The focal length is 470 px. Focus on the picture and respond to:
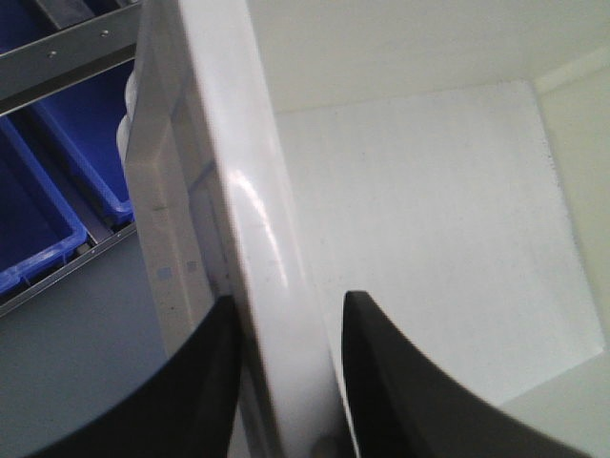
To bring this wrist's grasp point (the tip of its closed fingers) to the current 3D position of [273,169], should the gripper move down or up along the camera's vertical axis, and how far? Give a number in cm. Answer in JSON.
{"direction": "up", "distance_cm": 3.9}

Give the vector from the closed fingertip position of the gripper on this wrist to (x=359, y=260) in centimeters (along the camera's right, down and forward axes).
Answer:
(4.8, 0.7, 22.9)

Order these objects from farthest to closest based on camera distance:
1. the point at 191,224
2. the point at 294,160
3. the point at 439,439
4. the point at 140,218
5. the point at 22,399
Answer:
the point at 22,399
the point at 294,160
the point at 140,218
the point at 191,224
the point at 439,439

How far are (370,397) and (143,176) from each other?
0.182 metres

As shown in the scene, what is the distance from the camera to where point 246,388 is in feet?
0.361

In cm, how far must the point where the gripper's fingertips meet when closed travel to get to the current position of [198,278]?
8.6

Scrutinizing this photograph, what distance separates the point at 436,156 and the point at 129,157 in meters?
0.252

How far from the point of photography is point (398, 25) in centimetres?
25.5

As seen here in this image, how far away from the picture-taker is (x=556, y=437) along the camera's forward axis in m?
0.329

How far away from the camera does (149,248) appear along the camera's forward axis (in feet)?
0.802

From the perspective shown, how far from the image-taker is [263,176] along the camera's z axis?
10.4 centimetres

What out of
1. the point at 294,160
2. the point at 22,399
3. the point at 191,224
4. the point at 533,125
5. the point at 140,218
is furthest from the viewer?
the point at 22,399

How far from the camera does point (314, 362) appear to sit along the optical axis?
0.326 feet

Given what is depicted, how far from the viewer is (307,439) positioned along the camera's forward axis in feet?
0.316

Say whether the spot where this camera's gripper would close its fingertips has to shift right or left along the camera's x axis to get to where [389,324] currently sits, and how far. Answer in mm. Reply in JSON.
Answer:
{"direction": "right", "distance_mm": 20}

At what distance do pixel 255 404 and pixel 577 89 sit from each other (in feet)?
1.369

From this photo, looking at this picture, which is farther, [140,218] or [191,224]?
[140,218]

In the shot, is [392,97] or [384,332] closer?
[384,332]

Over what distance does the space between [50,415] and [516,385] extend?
0.949 m

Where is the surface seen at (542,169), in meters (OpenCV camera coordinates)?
(0.225, -0.037, 0.431)

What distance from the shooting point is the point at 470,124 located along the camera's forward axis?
406 millimetres

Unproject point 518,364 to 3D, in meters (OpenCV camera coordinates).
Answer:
(0.178, 0.123, 0.378)

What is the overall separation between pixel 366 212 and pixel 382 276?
4.9 centimetres

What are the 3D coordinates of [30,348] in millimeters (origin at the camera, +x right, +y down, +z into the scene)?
(-520, 274, 940)

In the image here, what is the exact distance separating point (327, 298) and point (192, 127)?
0.239 meters

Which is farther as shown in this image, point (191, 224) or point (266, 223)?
point (191, 224)

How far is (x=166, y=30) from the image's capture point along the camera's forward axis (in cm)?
12.0
